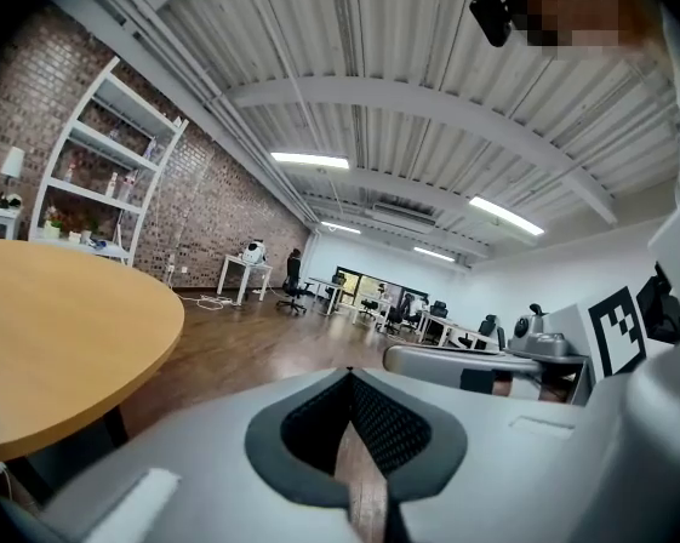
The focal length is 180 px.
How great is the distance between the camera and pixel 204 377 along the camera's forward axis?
1028mm

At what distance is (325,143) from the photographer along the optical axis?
2.664 metres

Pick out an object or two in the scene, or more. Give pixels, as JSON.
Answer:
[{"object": "table", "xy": [46, 319]}]

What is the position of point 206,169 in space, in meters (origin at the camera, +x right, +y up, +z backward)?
(-2.001, 1.554, -2.235)

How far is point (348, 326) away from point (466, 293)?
3.577 metres

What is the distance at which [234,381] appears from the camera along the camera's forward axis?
1.135m

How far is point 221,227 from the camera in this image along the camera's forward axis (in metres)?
2.911

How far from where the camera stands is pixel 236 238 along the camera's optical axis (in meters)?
3.376

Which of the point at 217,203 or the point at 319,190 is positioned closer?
the point at 217,203

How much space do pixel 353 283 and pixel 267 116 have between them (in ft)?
14.435

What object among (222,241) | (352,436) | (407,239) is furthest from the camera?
(407,239)

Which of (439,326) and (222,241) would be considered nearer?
(222,241)

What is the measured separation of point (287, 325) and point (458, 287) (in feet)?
15.401

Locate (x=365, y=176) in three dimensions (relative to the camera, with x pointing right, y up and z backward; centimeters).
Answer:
(44.3, 169.7, -305.5)

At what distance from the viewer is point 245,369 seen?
52.63 inches

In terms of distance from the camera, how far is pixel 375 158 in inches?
106.45

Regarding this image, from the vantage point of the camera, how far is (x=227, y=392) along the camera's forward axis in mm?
995

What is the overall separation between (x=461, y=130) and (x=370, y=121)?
1.116 metres
